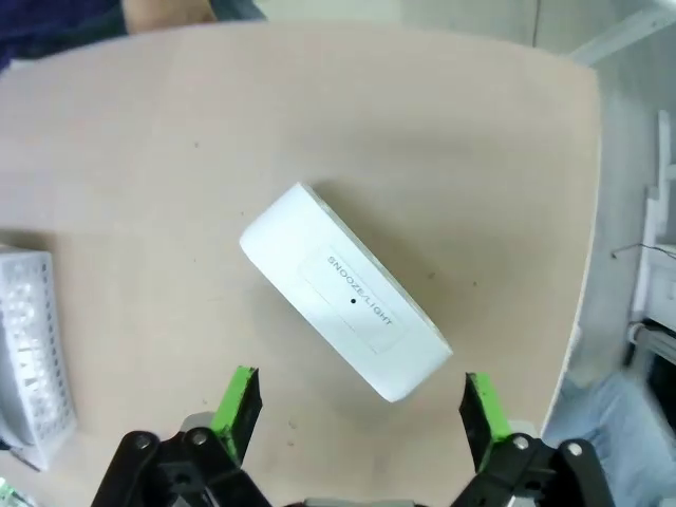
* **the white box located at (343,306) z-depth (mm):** 194
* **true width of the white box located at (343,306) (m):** 0.047
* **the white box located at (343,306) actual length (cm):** 12.3
